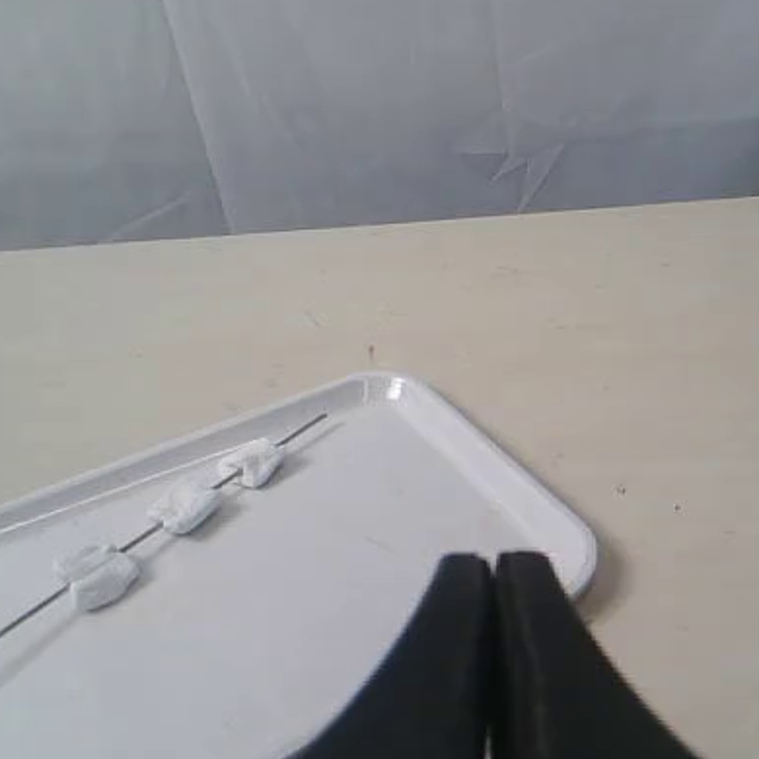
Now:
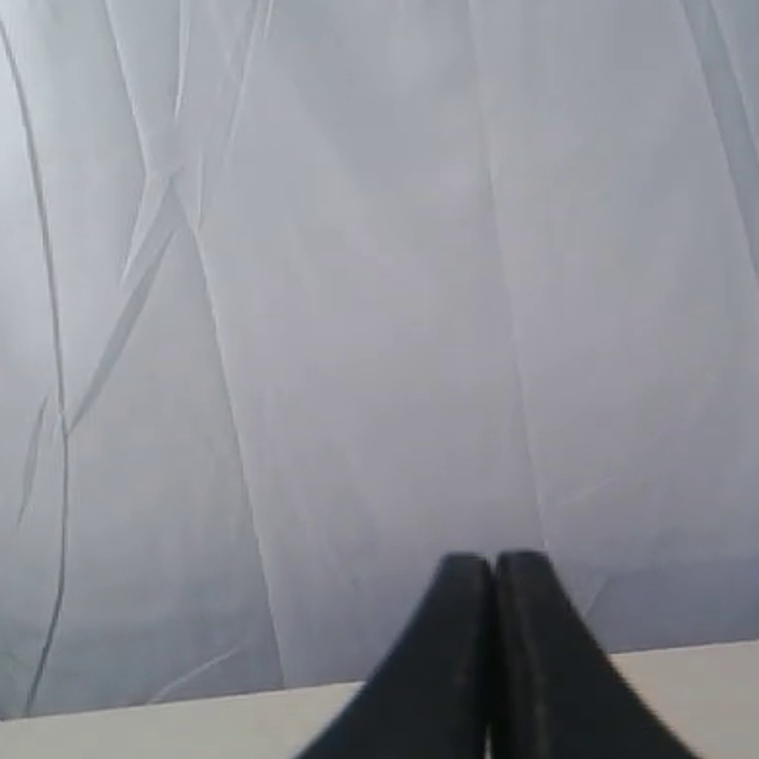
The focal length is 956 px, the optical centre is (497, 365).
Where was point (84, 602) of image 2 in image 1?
[7, 147]
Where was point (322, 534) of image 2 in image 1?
[260, 81]
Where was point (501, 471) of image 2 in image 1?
[457, 16]
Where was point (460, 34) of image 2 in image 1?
out of view
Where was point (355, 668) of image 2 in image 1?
[303, 220]
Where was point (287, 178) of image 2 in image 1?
out of view
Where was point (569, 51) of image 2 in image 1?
out of view
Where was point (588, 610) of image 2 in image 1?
[545, 174]
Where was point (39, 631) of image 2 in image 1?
out of view
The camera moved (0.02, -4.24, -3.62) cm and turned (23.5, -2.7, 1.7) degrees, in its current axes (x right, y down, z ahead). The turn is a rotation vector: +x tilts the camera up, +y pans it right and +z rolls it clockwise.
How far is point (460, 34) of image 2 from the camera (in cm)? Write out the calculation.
Same point in image 1: out of view, so can't triangulate
Estimated depth ≈ 74.7 cm
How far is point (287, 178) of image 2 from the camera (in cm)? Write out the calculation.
Same point in image 1: out of view, so can't triangulate
Estimated depth ≈ 78.1 cm
